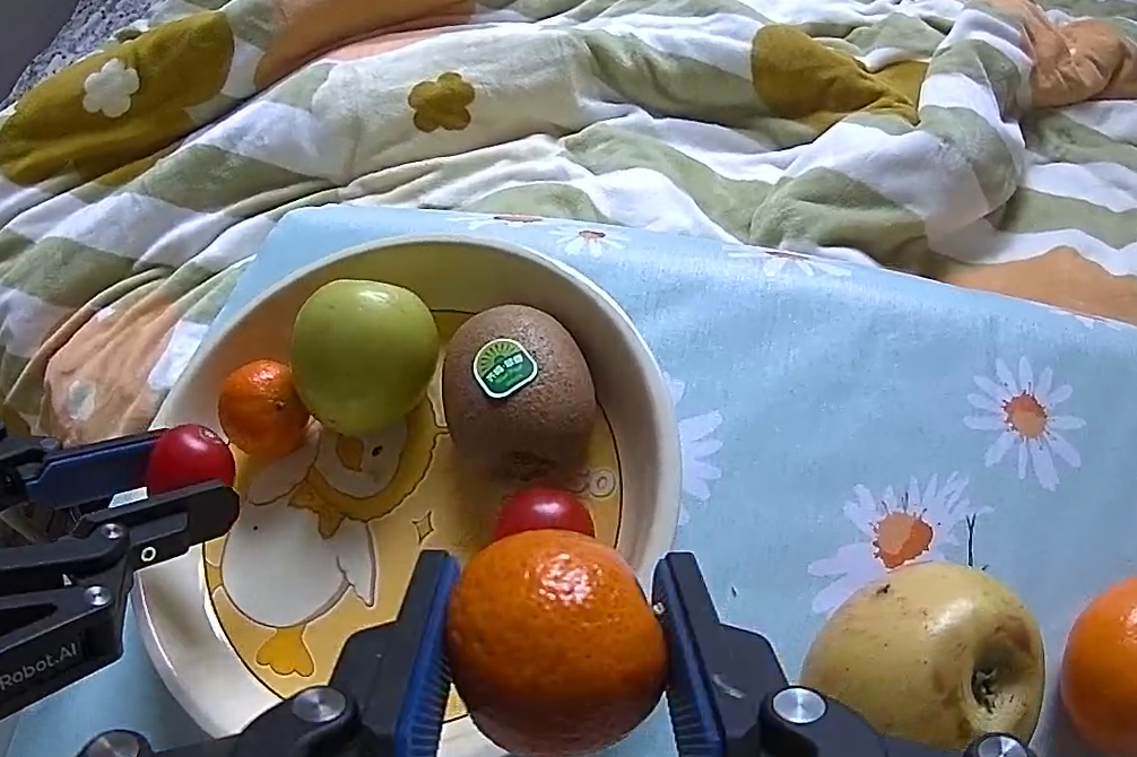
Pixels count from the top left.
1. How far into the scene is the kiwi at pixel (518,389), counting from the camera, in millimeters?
It's roughly 213 millimeters from the lens.
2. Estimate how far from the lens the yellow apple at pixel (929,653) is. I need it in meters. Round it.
It's roughly 0.14 meters from the lens.
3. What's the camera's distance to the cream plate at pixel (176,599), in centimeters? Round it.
22 centimeters from the camera.
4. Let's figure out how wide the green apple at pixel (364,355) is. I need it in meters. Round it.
It measures about 0.05 meters.
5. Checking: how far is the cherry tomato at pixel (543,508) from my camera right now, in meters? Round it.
0.20 meters from the camera.
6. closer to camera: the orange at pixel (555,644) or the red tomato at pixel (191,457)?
Going with the orange.
